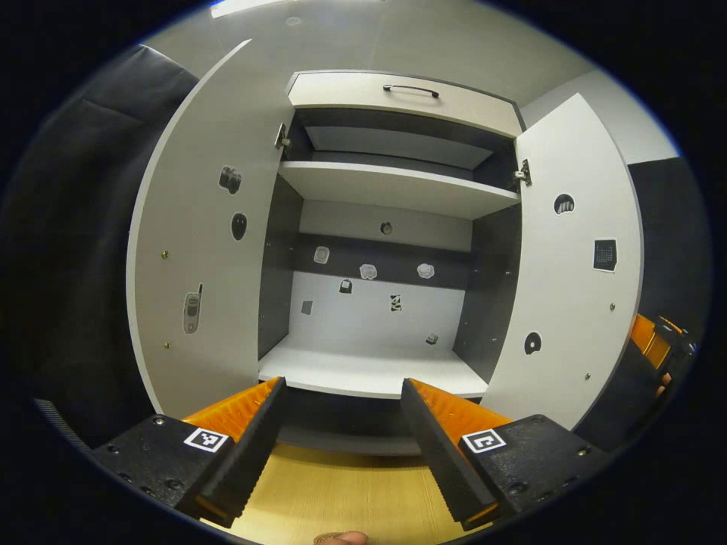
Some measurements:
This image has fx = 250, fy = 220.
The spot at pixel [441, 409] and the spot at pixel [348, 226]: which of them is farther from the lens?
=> spot at pixel [348, 226]
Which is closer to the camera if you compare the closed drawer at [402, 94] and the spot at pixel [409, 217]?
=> closed drawer at [402, 94]
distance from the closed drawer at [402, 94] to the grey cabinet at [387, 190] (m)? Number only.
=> 0.253
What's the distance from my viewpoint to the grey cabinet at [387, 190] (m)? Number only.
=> 0.498
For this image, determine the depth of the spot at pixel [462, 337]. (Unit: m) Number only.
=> 0.586
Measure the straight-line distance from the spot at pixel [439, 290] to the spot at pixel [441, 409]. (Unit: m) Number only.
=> 0.562
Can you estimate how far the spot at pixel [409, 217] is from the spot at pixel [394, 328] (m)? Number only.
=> 0.344
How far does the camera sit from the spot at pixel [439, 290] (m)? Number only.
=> 0.637
